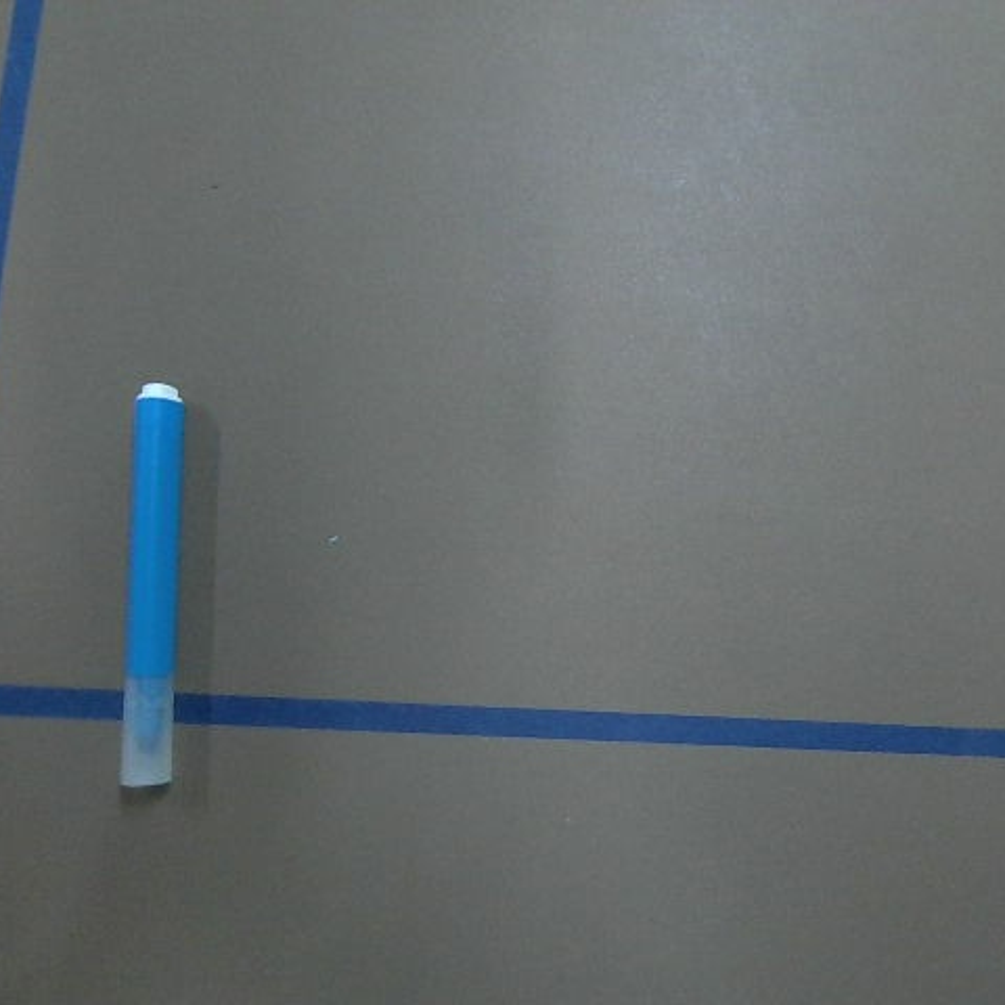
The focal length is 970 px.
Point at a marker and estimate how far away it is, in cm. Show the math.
Location: (160, 413)
Endpoints: (145, 786), (160, 383)
Apparent size = sqrt((160 - 145)^2 + (786 - 383)^2) = 403 px
True size ≈ 13.3 cm
Distance from the camera = focal length * true size / apparent size = 970 * 13.3 / 403 = 32.0 cm
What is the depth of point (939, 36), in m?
0.393
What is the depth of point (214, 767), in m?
0.322
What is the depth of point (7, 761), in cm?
31.5
